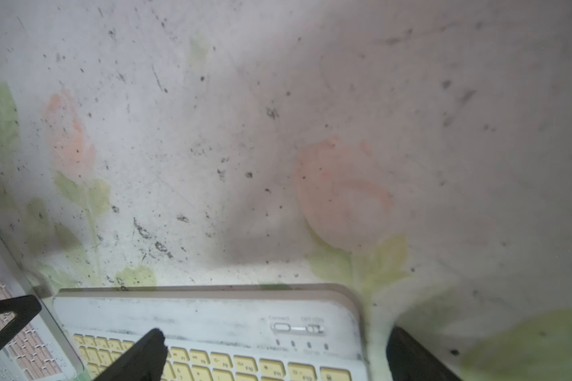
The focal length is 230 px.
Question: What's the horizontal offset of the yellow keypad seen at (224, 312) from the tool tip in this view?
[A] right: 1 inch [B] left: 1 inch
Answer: [B] left: 1 inch

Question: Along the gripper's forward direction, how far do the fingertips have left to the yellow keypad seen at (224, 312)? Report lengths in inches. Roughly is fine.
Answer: 1 inch

